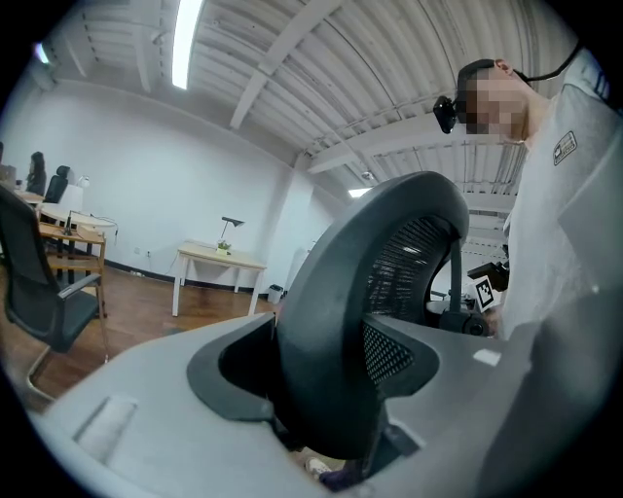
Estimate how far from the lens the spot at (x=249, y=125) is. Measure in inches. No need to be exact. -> 77 in
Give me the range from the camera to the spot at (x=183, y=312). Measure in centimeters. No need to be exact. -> 124 cm
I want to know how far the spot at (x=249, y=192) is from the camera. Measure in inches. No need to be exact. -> 92 in
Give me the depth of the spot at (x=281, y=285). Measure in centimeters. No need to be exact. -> 274 cm
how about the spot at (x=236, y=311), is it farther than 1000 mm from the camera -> yes
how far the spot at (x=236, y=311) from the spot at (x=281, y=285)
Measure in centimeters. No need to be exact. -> 109 cm
